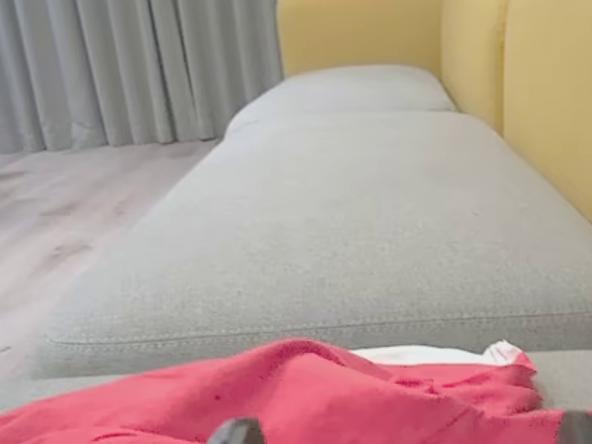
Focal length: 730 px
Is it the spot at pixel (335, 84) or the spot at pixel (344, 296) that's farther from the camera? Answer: The spot at pixel (335, 84) is more distant.
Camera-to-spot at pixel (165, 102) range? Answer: Close to 148.0 in.
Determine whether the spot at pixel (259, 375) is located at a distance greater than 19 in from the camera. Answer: No.
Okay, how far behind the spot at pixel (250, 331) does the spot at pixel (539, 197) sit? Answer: I'd say 9.3 in.
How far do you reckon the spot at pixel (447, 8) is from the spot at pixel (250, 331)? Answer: approx 86.5 in
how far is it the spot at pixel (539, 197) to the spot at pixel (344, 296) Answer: Around 13.4 in.
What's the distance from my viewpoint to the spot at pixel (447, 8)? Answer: It's roughly 101.2 in from the lens.
